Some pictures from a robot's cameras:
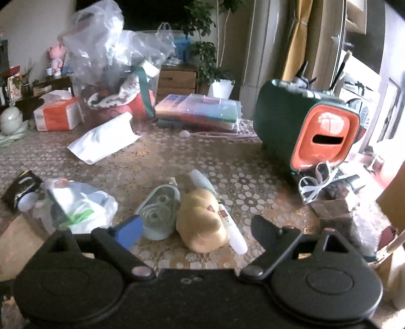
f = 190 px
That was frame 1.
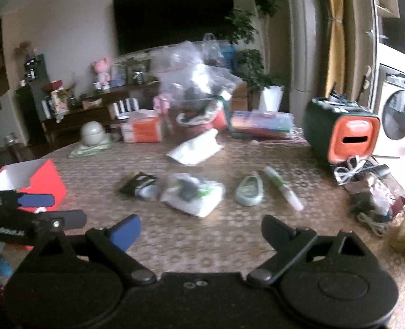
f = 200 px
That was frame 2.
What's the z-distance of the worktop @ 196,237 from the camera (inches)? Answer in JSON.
{"result_in": 12.7}

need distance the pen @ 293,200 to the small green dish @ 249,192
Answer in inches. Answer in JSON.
{"result_in": 3.5}

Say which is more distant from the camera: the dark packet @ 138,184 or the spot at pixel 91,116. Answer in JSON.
{"result": "spot at pixel 91,116"}

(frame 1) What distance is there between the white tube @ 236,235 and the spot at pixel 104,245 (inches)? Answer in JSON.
{"result_in": 6.1}

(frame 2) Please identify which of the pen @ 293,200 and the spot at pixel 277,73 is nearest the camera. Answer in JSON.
{"result": "pen @ 293,200"}

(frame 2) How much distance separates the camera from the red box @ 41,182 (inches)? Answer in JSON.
{"result_in": 14.2}

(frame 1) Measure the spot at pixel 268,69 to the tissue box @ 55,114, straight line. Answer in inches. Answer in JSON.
{"result_in": 57.3}

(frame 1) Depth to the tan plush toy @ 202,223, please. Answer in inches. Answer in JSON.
{"result_in": 6.7}

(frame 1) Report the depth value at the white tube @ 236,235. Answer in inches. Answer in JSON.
{"result_in": 7.7}

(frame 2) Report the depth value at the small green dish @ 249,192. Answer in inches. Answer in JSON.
{"result_in": 15.1}

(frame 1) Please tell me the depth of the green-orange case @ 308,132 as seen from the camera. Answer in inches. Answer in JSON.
{"result_in": 10.0}

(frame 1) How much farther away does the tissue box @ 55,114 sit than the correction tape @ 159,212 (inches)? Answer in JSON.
{"result_in": 5.6}

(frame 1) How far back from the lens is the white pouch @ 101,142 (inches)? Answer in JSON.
{"result_in": 12.5}

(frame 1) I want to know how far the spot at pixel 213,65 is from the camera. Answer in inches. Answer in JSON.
{"result_in": 55.2}

